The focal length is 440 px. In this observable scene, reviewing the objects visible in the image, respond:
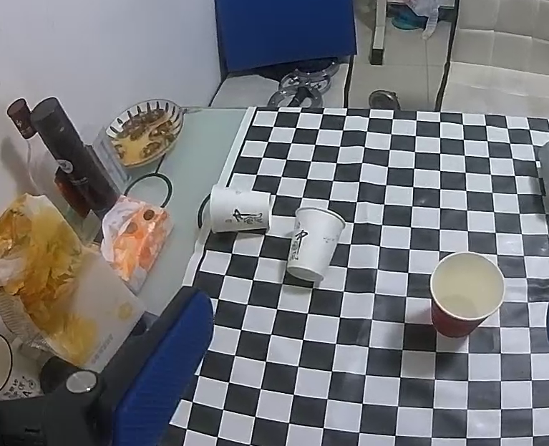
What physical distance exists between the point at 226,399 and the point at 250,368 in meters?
0.057

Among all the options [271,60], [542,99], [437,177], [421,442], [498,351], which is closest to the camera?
[421,442]

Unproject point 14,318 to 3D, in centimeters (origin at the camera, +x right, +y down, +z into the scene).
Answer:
(-33.8, 12.9, 48.4)

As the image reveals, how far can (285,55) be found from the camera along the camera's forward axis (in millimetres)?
1401

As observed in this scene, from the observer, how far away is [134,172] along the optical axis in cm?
84.5

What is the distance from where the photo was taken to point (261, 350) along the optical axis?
60.3cm

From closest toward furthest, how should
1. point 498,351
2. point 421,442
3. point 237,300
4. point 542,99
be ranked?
1. point 421,442
2. point 498,351
3. point 237,300
4. point 542,99

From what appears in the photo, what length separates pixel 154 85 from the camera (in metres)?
1.058

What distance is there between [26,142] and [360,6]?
226.2 centimetres

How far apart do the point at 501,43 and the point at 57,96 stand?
4.257 ft

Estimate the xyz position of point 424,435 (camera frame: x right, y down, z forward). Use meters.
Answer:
(0.173, 0.277, 0.493)

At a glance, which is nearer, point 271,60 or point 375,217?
point 375,217

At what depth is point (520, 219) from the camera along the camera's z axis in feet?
2.069

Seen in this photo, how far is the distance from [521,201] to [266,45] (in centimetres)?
102.5

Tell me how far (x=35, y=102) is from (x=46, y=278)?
0.352 m

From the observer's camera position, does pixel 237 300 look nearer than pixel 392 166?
Yes

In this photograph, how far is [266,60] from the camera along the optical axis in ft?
4.639

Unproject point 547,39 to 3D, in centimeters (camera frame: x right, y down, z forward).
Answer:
(86.7, -59.0, 113.3)

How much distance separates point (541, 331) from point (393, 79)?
167.8cm

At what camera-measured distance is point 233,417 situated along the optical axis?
1.826 ft

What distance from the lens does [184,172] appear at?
0.821 metres

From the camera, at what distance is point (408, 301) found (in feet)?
1.971

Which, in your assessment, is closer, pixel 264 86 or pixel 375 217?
pixel 375 217
